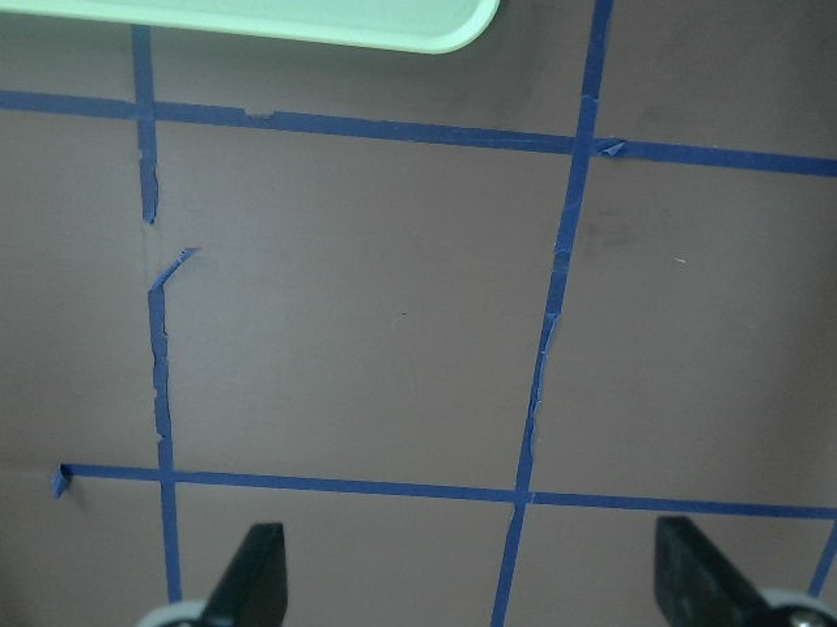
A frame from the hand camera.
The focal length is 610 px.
Distance and direction, both horizontal and vertical, from the gripper's aim to the blue tape grid located at (147, 110) (inches)?
Answer:
Left: 6.5 inches, then up: 6.0 inches.
How far ahead of the fingertips, in the direction they point, is the blue tape grid located at (147, 110) (inches)?
Answer:
7.4 inches.
